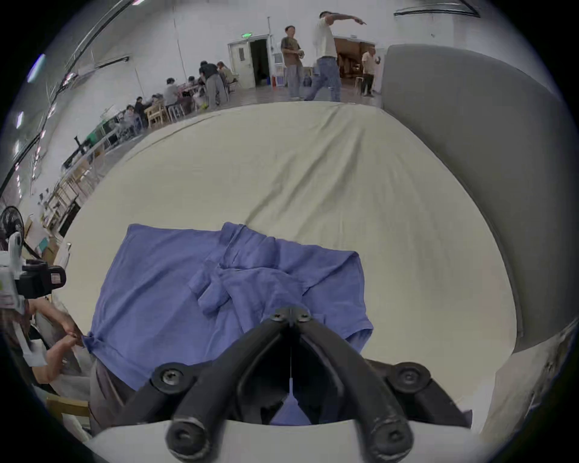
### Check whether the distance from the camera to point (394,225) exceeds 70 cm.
No.

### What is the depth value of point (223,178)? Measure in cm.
I'd estimate 42.9 cm.

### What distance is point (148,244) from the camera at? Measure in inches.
Roughly 12.4 in.

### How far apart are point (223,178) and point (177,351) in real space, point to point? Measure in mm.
Roughly 412 mm.

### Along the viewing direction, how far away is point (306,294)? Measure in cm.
22.4 cm.

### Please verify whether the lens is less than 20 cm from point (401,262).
No.

